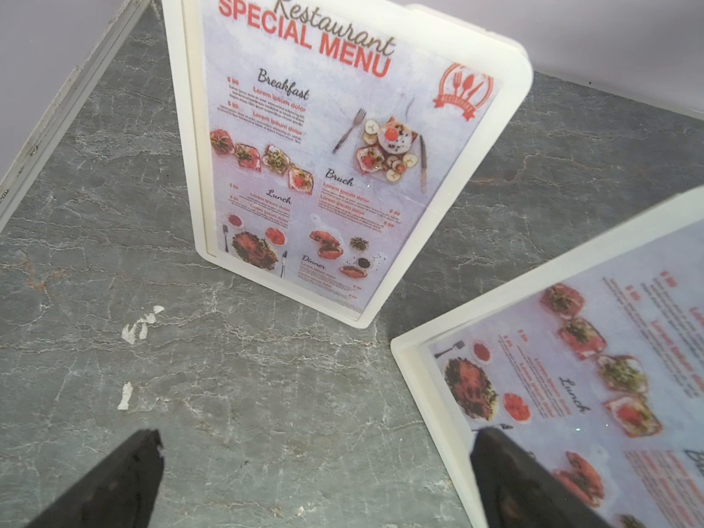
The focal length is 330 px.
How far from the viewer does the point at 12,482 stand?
211 mm

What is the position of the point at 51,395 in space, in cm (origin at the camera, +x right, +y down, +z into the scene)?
(-23.8, 9.8, 23.3)

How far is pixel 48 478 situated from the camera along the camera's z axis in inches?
8.54

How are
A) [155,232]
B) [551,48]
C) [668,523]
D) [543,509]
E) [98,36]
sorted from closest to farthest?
[543,509] → [668,523] → [155,232] → [98,36] → [551,48]

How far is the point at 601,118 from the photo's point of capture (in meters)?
0.458

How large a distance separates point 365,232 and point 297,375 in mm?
136

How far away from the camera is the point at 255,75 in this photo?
0.161 meters

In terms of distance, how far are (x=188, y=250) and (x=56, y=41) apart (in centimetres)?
29.2

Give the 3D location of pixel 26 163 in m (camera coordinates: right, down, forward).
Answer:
(-0.323, -0.093, 0.287)

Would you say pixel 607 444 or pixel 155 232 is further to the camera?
pixel 155 232

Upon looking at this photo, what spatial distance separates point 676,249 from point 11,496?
40.6 cm

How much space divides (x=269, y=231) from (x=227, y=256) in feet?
0.202

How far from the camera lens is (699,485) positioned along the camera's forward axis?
157 millimetres

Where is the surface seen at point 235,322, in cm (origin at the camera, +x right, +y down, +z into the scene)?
(-10.4, 4.9, 28.1)

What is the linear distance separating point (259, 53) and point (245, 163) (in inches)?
2.52

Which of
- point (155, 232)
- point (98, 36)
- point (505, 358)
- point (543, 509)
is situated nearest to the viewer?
point (543, 509)

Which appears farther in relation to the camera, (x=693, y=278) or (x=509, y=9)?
(x=509, y=9)

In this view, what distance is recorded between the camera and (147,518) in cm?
8.3

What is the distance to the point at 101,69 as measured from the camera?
1.112 feet

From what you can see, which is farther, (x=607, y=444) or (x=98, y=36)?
(x=98, y=36)

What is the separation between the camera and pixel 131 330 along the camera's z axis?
26.0 cm

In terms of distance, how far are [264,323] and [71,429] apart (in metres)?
0.165

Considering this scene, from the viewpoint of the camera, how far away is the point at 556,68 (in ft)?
1.562
